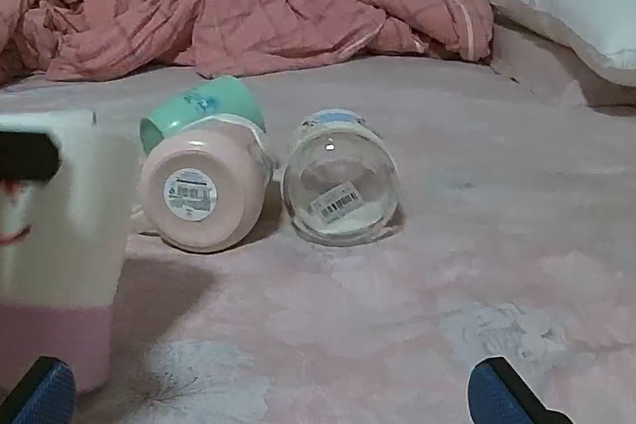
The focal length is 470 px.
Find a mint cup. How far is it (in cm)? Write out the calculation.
Position in the image: (224, 93)
Endpoints: (140, 123), (256, 100)
Apparent size = sqrt((256 - 140)^2 + (123 - 100)^2) = 118 px
True size ≈ 10.4 cm
Depth = focal length * true size / apparent size = 470 * 10.4 / 118 = 41.4 cm
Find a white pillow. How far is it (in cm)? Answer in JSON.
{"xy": [634, 31], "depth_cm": 53.9}
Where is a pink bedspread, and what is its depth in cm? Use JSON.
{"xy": [228, 17], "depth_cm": 100.0}
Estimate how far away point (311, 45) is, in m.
0.969
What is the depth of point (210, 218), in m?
0.298
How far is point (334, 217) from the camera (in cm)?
30.3
